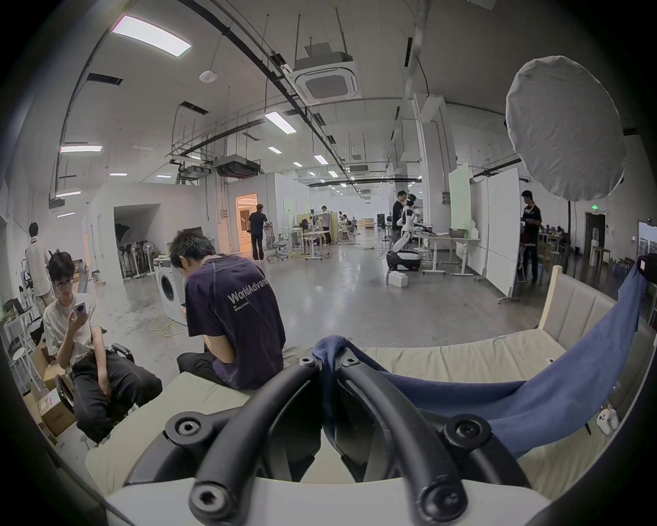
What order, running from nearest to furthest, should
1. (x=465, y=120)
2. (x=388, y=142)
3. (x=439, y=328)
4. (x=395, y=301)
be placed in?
1. (x=439, y=328)
2. (x=395, y=301)
3. (x=465, y=120)
4. (x=388, y=142)

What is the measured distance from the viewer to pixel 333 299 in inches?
108.38

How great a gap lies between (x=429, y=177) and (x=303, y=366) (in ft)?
19.746

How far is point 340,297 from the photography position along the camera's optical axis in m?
2.818

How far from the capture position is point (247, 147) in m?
5.836

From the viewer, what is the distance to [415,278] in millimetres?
3272

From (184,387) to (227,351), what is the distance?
379 millimetres

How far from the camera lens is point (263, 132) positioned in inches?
217.50

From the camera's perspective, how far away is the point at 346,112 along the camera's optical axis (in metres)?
5.160

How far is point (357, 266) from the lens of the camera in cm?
441.9

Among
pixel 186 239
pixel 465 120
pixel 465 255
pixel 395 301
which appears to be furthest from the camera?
pixel 465 120

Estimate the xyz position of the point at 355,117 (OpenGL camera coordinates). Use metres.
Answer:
(0.894, 4.923, -5.343)

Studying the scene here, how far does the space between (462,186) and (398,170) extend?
3530 mm

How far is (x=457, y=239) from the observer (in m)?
3.106

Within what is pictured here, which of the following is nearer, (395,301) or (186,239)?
(186,239)

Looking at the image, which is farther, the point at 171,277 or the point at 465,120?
the point at 465,120

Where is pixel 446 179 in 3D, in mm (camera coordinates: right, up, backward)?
(3367, 2422, -4600)

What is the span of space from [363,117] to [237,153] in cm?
457.0

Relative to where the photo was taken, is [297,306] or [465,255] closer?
[297,306]

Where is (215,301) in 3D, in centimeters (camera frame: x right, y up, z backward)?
(-35.2, -11.8, -53.4)

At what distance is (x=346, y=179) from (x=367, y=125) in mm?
2158

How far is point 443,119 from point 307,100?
4.458 meters

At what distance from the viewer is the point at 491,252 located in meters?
2.470
